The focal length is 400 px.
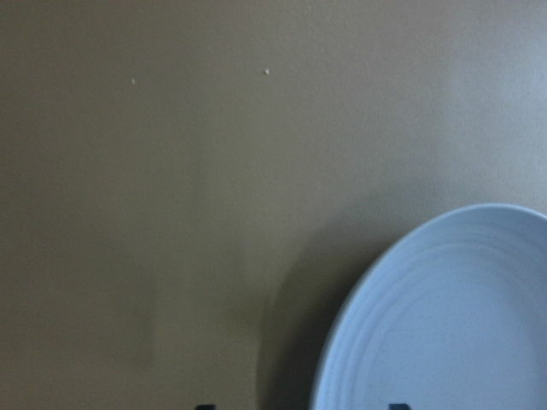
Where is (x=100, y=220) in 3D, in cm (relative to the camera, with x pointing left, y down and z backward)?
(7.8, 0.6, -17.9)

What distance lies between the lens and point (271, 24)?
21.1 centimetres

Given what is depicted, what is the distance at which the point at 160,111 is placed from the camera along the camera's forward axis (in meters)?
0.190

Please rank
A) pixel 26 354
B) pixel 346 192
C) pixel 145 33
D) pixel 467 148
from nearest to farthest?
pixel 26 354 < pixel 145 33 < pixel 346 192 < pixel 467 148

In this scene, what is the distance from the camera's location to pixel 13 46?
0.561ft

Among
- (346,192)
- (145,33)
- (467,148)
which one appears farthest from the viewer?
(467,148)

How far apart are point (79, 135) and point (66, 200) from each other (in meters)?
0.030

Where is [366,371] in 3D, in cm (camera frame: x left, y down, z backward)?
(-4.9, 8.7, -21.0)

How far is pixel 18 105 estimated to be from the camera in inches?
6.72

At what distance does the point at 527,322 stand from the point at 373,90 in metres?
0.177

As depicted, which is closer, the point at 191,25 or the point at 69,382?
the point at 69,382

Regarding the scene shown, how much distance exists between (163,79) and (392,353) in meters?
0.187

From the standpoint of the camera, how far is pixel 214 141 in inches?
7.79

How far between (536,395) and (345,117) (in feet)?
0.710

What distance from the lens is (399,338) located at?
22.1cm

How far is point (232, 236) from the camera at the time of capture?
198 mm

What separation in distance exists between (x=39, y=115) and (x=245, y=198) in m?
0.099

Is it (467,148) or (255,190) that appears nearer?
(255,190)

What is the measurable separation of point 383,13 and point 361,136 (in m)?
0.077

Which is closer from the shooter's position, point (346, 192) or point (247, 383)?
point (247, 383)

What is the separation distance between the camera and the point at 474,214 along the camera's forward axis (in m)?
0.214

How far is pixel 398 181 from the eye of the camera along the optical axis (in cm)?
23.2

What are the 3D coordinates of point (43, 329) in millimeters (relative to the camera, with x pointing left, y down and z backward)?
(99, 52, -169)
